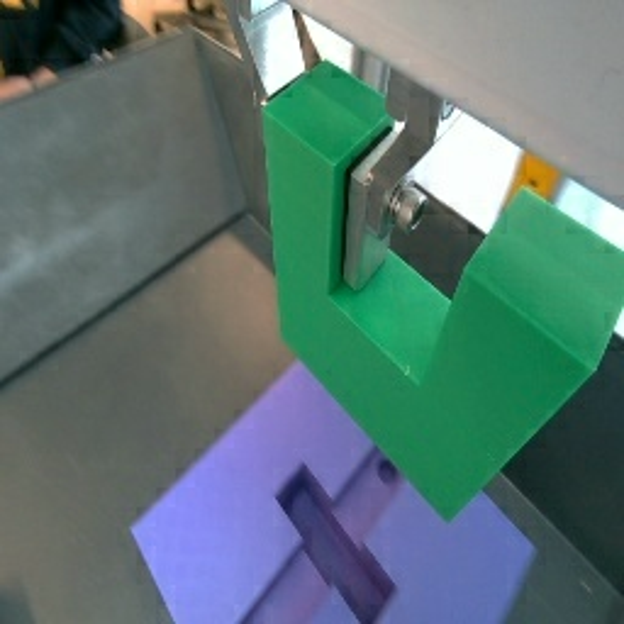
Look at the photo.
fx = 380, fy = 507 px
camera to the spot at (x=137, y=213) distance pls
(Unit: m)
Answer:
Roughly 0.493 m
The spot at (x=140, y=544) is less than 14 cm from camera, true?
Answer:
No
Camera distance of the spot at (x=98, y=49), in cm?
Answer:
Roughly 74.9 cm
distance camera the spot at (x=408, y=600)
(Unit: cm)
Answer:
Roughly 28.0 cm
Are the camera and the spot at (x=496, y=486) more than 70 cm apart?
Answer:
No
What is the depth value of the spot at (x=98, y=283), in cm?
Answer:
Roughly 46.7 cm
